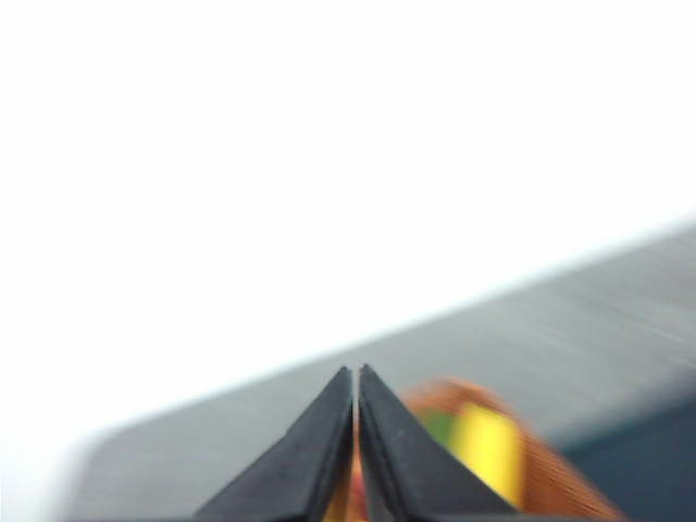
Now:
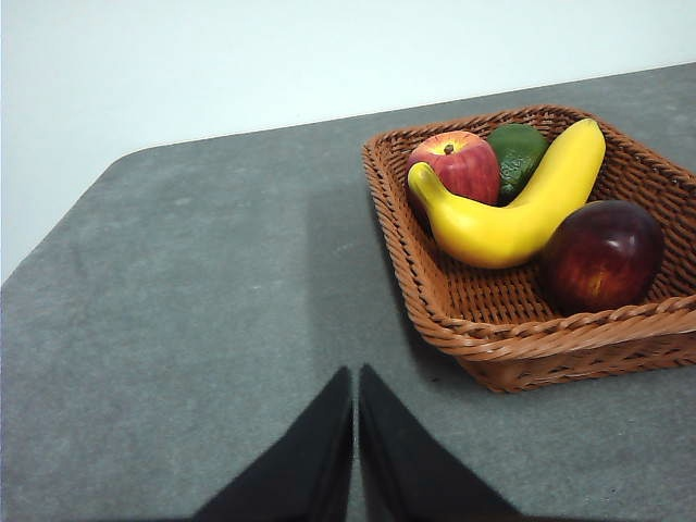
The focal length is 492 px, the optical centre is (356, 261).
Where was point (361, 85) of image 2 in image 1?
[292, 339]
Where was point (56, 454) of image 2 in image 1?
out of view
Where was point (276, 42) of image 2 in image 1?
[214, 323]
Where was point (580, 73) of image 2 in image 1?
[468, 294]
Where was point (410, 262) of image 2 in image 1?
out of view
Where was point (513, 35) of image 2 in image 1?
[410, 279]
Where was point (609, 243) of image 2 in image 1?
out of view
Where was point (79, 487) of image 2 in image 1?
out of view
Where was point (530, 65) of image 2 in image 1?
[428, 296]
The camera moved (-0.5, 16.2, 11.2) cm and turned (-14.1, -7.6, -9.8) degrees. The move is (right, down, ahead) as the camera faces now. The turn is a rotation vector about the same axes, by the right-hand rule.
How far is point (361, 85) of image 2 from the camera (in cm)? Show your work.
In image 1: (292, 339)
Lens distortion: small
Corrected for the turn = (292, 339) rotated by (14.1, 7.6, 9.8) degrees = (356, 211)
Disparity in y = 211 − 85 = 126 px
Pixels from centre = 211 − 261 = -50 px
Depth = (focal length × move down − pixels from centre × move ahead) ÷ disparity = (492 × 16.2 − (-50) × 11.2) ÷ 126 = (7970.4 − (-560)) ÷ 126 = 8530.4 ÷ 126 = 67.7 cm
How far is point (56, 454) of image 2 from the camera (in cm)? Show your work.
In image 1: out of view, so can't triangulate
Depth by eye ≈ 26.4 cm
